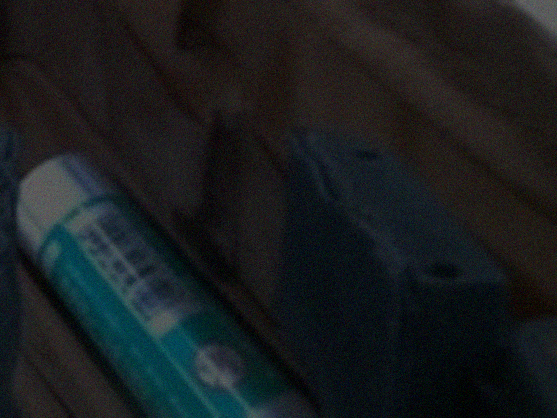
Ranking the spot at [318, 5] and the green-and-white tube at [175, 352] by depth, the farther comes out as the green-and-white tube at [175, 352].
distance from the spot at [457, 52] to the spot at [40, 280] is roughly 10.8 cm
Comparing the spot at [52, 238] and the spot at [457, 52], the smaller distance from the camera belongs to the spot at [457, 52].
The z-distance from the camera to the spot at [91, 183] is 18.9 cm.
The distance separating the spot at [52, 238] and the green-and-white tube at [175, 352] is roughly 3.6 cm.
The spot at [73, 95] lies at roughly 21.4 cm from the camera.
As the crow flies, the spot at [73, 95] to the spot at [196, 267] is 5.9 cm.
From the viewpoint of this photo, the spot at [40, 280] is 19.1 cm away.
